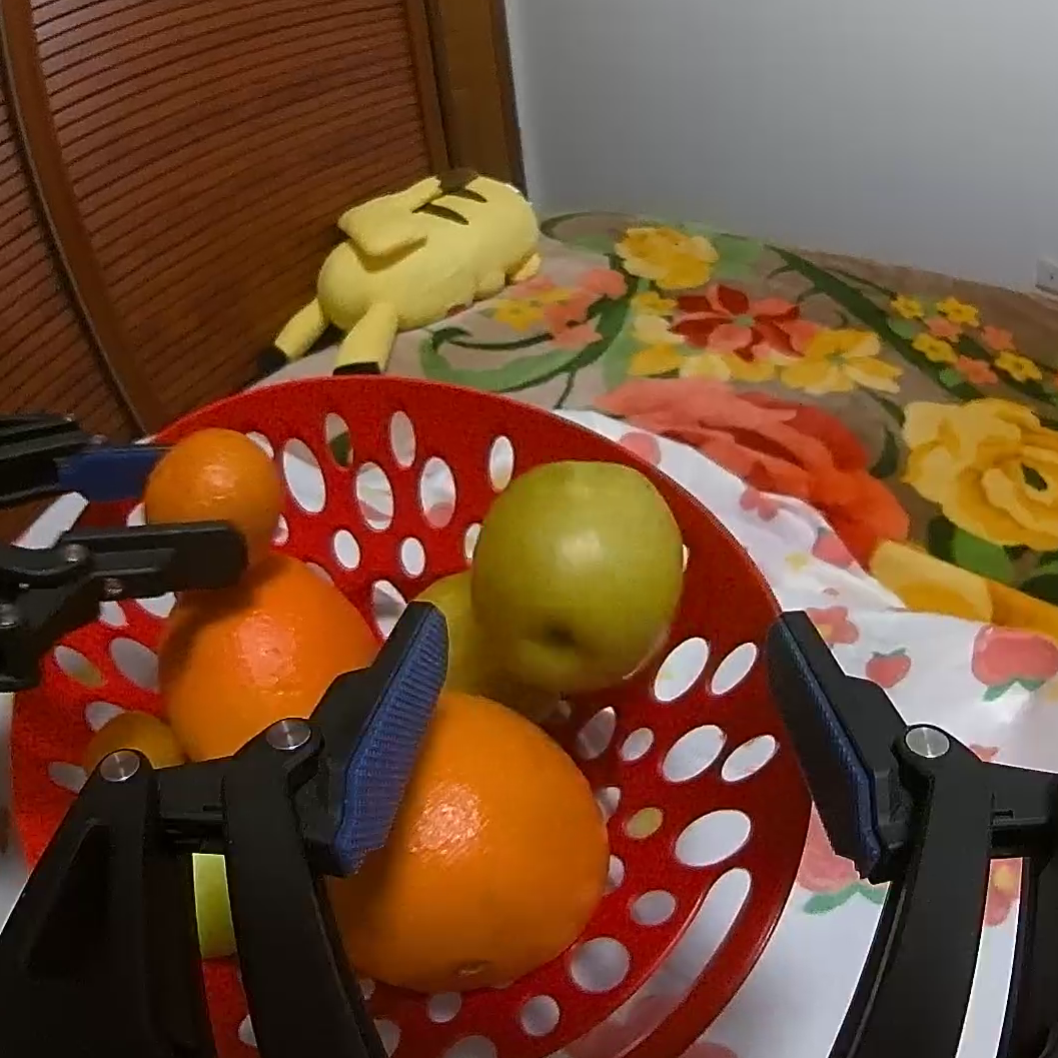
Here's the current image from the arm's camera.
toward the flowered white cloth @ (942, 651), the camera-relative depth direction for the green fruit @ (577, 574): farther
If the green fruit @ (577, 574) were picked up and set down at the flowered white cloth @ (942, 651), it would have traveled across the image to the right.
